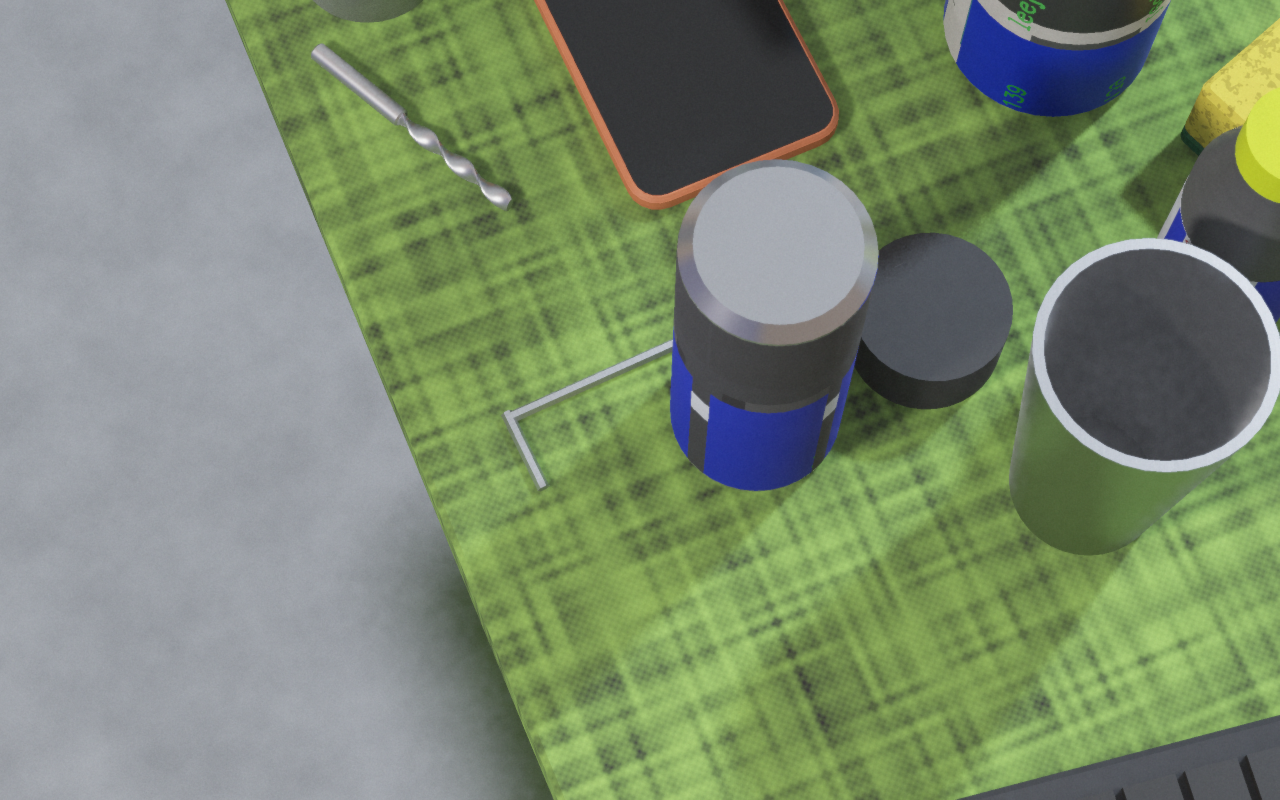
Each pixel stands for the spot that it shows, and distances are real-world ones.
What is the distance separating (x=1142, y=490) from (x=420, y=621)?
804mm

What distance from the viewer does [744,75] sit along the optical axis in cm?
80.2

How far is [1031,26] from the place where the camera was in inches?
29.54

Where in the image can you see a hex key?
(565, 394)

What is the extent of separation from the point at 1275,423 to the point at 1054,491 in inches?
4.17

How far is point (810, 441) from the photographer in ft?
2.38

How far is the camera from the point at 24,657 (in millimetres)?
1414

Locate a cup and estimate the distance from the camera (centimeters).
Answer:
(1138,389), 74.1 centimeters

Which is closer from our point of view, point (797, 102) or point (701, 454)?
point (701, 454)

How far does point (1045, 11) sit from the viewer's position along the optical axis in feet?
2.42

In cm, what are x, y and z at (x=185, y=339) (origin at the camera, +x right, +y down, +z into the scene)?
(-27.3, -3.6, 148.0)

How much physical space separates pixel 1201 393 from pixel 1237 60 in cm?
12.5

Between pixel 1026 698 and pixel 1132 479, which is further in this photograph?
pixel 1026 698

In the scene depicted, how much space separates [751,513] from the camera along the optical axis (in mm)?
761

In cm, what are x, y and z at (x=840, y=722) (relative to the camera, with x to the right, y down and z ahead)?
(6.0, 9.7, 73.9)

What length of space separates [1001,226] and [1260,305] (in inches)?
5.66

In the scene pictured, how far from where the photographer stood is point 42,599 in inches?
56.12

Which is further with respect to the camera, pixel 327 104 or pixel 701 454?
pixel 327 104

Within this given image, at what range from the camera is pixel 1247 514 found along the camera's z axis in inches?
29.97
